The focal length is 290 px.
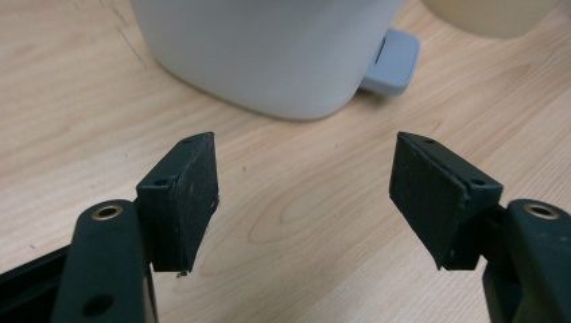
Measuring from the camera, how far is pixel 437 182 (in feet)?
0.270

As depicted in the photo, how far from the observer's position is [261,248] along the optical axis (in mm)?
163

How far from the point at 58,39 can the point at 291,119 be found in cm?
19.8

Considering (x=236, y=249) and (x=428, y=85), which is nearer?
(x=236, y=249)

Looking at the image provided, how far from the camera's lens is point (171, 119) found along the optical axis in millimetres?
203

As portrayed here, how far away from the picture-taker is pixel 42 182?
169 mm

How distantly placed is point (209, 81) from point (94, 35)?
0.120 meters

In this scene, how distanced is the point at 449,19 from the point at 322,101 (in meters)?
0.218

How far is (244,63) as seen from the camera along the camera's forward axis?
0.180 metres

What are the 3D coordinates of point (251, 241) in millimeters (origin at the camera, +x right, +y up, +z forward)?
(-19, -45, 165)

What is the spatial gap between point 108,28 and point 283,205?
213mm

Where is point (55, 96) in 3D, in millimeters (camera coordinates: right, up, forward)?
(-160, 46, 202)

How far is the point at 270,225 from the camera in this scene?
17.1cm

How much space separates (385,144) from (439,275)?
0.092 meters

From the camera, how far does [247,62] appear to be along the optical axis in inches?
7.03

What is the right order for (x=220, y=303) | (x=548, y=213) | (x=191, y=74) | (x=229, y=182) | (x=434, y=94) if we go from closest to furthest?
(x=548, y=213), (x=220, y=303), (x=229, y=182), (x=191, y=74), (x=434, y=94)

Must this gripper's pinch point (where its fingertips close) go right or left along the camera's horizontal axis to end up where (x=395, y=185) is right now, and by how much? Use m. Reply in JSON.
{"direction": "right", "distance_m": 0.036}

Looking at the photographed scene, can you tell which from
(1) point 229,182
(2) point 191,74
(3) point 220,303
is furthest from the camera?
(2) point 191,74

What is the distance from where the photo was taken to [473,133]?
22.9 centimetres

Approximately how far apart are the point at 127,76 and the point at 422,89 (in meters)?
0.239

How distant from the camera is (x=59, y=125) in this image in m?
0.190

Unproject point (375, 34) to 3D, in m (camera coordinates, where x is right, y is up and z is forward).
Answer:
(0.052, 0.074, 0.169)

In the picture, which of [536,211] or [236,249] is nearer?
[536,211]

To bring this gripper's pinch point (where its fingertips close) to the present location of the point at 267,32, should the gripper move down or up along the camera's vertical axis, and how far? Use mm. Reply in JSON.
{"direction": "up", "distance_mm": 65}

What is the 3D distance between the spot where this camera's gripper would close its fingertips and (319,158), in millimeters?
94

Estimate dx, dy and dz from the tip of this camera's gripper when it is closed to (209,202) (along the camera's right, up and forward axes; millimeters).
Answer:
(-30, -18, -10)

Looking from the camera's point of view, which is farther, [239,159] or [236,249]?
[239,159]
